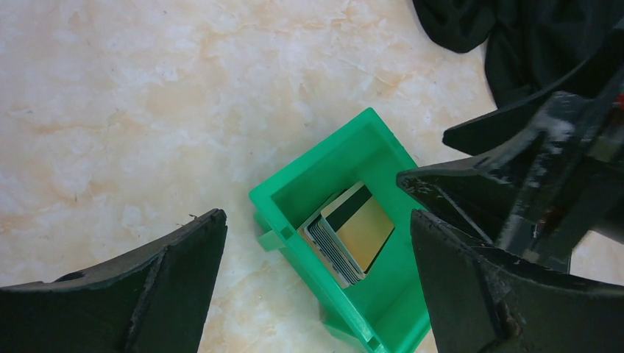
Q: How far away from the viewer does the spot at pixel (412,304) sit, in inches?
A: The spot at pixel (412,304) sits about 10.9 in away.
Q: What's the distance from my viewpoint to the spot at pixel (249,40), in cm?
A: 32.1 cm, roughly.
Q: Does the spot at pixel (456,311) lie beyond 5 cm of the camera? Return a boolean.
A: true
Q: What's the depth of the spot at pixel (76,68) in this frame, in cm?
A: The depth is 25.9 cm.
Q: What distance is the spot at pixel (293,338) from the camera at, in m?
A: 0.258 m from the camera.
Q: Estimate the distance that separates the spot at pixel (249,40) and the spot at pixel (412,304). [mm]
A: roughly 296 mm
